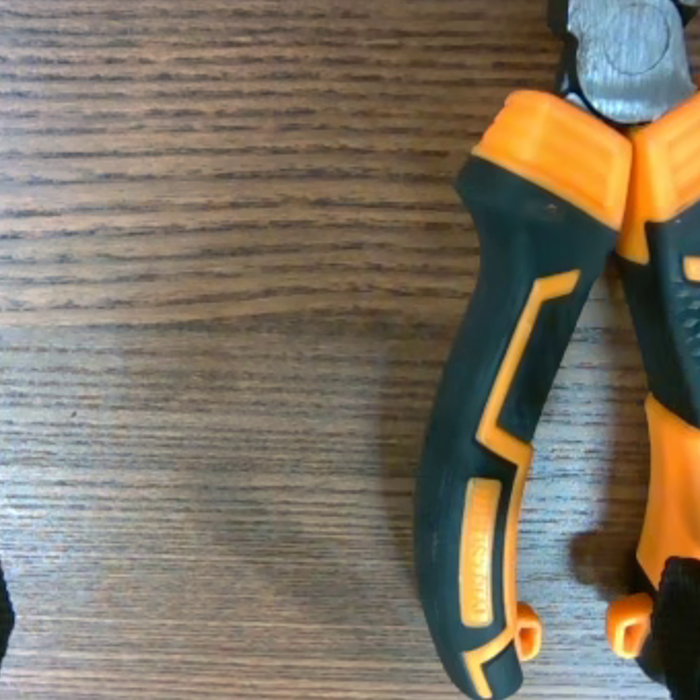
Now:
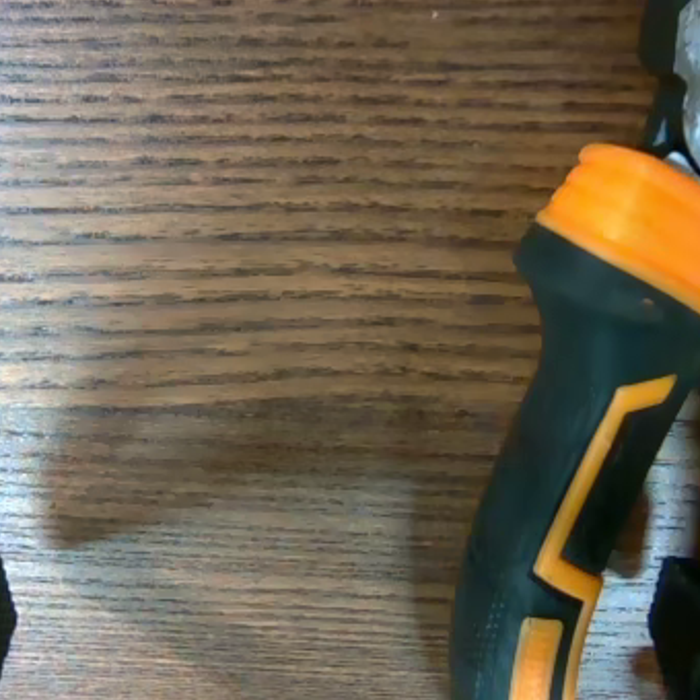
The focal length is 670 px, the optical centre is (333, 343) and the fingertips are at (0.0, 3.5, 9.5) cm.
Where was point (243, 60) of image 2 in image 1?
[236, 29]
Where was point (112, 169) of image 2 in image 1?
[128, 119]
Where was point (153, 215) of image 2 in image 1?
[162, 157]
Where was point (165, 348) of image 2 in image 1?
[172, 272]
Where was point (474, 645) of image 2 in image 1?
[431, 510]
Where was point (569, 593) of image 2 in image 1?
[505, 457]
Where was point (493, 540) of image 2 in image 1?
[444, 419]
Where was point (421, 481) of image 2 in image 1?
[387, 385]
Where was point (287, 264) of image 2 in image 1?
[272, 198]
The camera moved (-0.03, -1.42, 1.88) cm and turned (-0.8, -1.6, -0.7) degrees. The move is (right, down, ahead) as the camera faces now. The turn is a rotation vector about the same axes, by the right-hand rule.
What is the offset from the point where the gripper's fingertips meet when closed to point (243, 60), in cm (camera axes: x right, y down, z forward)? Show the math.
Same point in image 1: (236, 29)
Lens distortion: small
Without the rotation = (236, 29) rotated by (0.8, 1.6, 0.7) degrees = (258, 18)
Parallax in y = 18 − 60 = -42 px
Pixels from centre = 18 − 343 = -325 px
Depth = (focal length × move down − pixels from centre × move ahead) ÷ parallax = (670 × (-1.42) − (-325) × 1.88) ÷ (-42) = (-951.4 − (-611)) ÷ (-42) = -340.4 ÷ (-42) = 8.1 cm
Right of the camera = (x − centre x) × depth ÷ focal length = (243 − 333) × 8.1 ÷ 670 = -1.1 cm
Down from the camera = (y − centre y) × depth ÷ focal length = (60 − 343) × 8.1 ÷ 670 = -3.4 cm
Offset = (right, down, depth) − fingertips = (-1.1, -3.4, 8.1) − (0.0, 3.5, 9.5) = (-1.1, -6.9, -1.4) cm
Would closing now pinch that exact spot? no
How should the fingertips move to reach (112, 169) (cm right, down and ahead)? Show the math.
Same point in image 1: (128, 119)
Lens distortion: small
Without the rotation = (128, 119) rotated by (0.8, 1.6, 0.7) degrees = (150, 108)
Parallax in y = 108 − 169 = -61 px
Pixels from centre = 108 − 343 = -235 px
Depth = (focal length × move down − pixels from centre × move ahead) ÷ parallax = (670 × (-1.42) − (-235) × 1.88) ÷ (-61) = (-951.4 − (-441.8)) ÷ (-61) = -509.6 ÷ (-61) = 8.4 cm
Right of the camera = (x − centre x) × depth ÷ focal length = (112 − 333) × 8.4 ÷ 670 = -2.8 cm
Down from the camera = (y − centre y) × depth ÷ focal length = (169 − 343) × 8.4 ÷ 670 = -2.2 cm
Offset = (right, down, depth) − fingertips = (-2.8, -2.2, 8.4) − (0.0, 3.5, 9.5) = (-2.8, -5.7, -1.1) cm
Would closing now pinch that exact spot? no
